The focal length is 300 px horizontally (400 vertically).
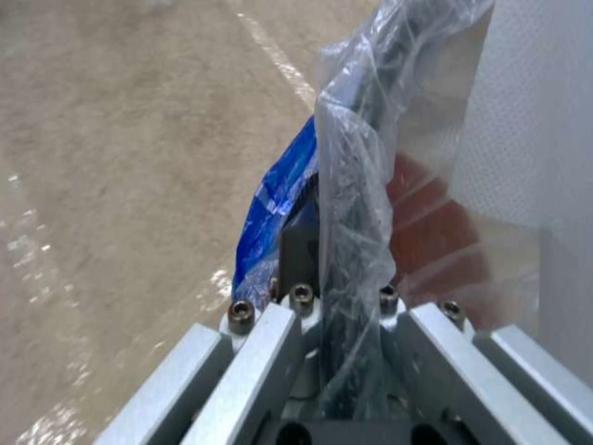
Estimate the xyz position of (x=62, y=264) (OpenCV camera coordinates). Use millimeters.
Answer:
(-328, 45, 416)

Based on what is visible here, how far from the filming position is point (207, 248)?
48.4cm

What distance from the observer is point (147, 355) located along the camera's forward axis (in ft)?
1.32

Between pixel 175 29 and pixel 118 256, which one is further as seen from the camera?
pixel 175 29

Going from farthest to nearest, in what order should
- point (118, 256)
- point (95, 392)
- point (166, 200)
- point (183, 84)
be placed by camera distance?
point (183, 84) → point (166, 200) → point (118, 256) → point (95, 392)

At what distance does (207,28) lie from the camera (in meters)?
0.70

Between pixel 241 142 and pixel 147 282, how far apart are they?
0.26 meters

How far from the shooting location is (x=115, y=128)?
524 millimetres

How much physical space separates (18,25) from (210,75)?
1.137ft

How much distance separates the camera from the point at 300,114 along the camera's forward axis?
0.67m

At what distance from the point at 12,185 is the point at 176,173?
0.23 m

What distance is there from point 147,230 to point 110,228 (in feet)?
0.17

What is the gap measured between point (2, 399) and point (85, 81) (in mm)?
403

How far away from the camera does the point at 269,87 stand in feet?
2.21

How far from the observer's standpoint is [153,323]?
1.374 ft

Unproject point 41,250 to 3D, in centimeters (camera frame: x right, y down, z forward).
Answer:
(-35.7, 3.0, 41.6)

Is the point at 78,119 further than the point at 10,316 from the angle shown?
Yes

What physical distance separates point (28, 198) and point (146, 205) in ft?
0.52

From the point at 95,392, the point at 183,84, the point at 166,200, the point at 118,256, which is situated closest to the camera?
the point at 95,392

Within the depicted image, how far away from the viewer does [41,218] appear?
43.2 cm

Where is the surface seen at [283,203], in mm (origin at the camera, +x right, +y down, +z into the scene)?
(-6, -6, 134)

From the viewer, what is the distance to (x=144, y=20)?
2.132 ft

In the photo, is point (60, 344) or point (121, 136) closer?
point (60, 344)
